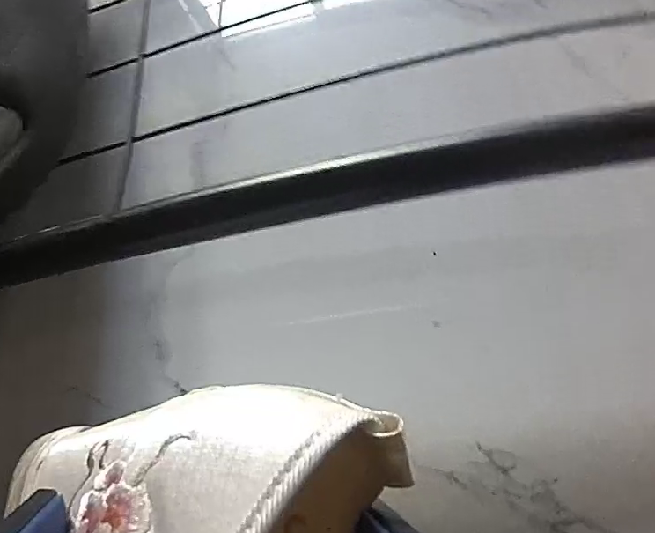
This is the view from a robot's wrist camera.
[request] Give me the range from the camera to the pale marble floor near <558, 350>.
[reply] Roughly 19.2 cm.
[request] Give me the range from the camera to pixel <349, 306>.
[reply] Roughly 21.7 cm.
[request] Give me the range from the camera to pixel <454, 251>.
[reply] Roughly 21.7 cm.
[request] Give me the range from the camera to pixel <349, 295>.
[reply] Roughly 21.9 cm.
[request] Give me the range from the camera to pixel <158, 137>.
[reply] Roughly 28.2 cm.
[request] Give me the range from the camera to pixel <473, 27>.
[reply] Roughly 26.6 cm.
